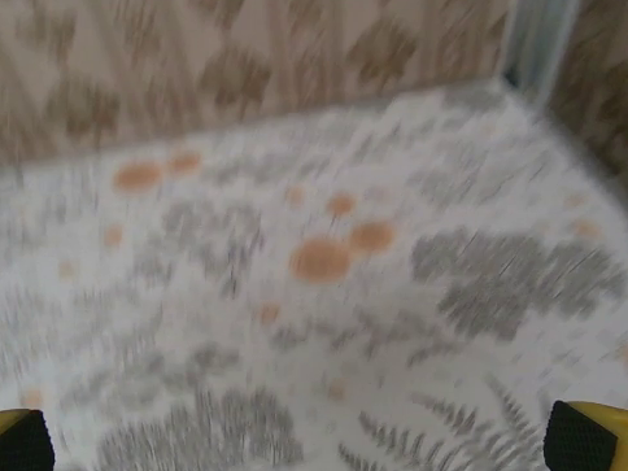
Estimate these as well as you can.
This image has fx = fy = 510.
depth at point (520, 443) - 10.1 inches
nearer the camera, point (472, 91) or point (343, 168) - Point (343, 168)
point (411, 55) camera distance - 19.4 inches
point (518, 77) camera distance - 19.8 inches
